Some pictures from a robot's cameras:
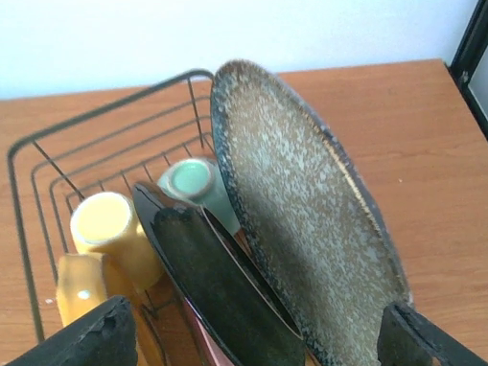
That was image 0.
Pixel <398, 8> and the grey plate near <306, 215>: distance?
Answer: about 442 mm
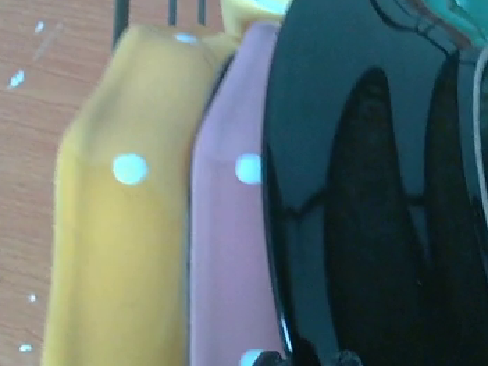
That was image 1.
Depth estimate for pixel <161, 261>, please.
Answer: about 116 mm
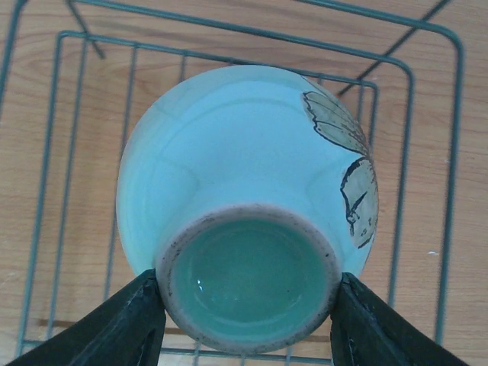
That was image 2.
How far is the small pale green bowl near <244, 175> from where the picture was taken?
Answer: about 85 mm
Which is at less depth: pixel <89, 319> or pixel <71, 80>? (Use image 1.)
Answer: pixel <89, 319>
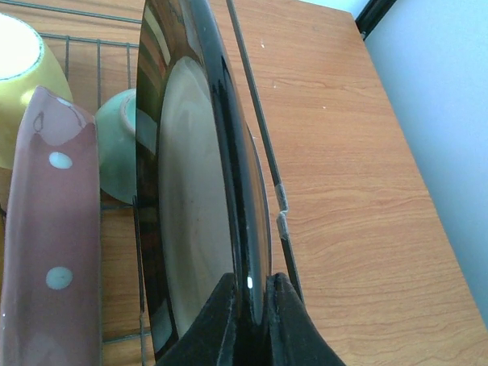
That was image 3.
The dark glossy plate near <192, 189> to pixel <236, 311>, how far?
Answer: about 115 mm
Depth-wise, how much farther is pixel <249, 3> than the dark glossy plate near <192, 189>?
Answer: about 318 mm
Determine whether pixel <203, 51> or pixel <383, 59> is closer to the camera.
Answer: pixel <203, 51>
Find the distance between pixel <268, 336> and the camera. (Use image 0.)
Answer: about 245 mm
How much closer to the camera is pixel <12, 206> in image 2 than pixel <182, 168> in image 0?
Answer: 231 mm
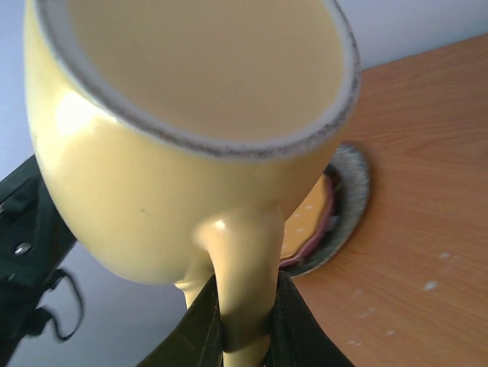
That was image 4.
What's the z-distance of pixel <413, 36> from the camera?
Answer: about 530 mm
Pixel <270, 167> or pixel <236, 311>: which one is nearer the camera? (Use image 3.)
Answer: pixel <236, 311>
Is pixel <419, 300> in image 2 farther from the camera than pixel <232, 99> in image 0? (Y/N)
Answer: N
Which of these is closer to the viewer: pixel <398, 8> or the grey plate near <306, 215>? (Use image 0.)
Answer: the grey plate near <306, 215>
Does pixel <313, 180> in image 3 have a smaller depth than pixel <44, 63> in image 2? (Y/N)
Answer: N
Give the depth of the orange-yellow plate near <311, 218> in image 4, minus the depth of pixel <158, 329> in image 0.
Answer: 80 mm
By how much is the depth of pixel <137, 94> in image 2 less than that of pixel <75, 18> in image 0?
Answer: 344 mm
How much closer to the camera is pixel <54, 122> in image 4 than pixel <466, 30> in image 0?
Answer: 515 mm
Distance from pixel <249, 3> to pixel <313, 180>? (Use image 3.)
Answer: about 318 mm
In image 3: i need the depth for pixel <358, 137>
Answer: about 444 mm
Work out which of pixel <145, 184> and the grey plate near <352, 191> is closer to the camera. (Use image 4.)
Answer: pixel <145, 184>
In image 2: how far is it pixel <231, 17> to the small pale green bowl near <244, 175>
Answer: about 179 mm
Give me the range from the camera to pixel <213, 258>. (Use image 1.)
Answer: about 112 mm
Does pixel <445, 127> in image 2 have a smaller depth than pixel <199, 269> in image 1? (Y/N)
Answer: N
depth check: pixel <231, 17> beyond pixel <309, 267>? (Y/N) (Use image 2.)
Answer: Y
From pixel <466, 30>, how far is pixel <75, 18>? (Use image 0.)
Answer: about 601 mm
